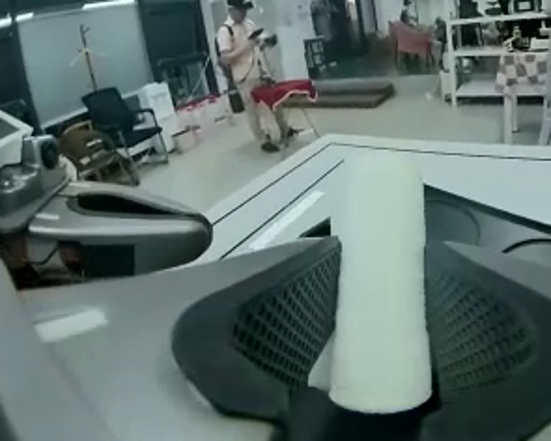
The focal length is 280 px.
The spot at pixel column 249, row 73 has a depth from the camera of 2.39 meters.
The spot at pixel column 398, row 118 sits 2.74 meters from the camera.
The camera is separated from the spot at pixel column 479, row 107 by 2.37 meters.
